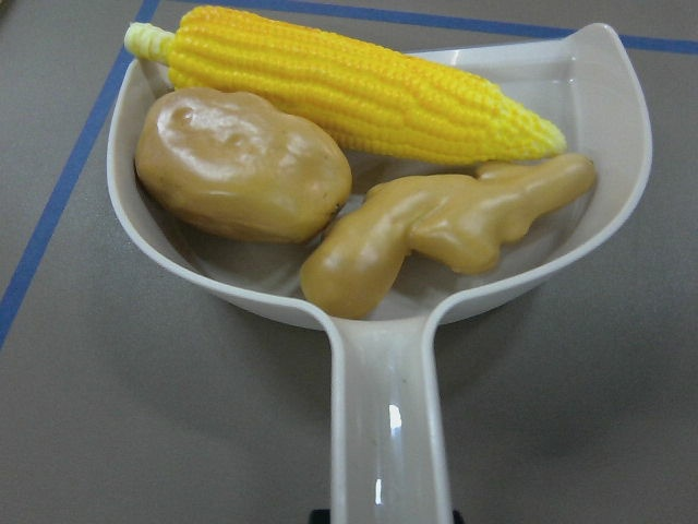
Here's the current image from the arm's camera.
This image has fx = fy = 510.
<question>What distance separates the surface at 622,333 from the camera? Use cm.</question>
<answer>Around 22.1 cm.</answer>
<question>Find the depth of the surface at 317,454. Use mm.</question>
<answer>205 mm from the camera.</answer>
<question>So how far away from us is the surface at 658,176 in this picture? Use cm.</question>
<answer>25.3 cm or so.</answer>
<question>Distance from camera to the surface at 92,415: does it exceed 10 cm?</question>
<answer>Yes</answer>
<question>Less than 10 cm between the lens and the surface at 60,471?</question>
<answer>No</answer>
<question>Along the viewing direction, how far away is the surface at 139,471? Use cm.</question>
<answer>Looks like 20.5 cm.</answer>
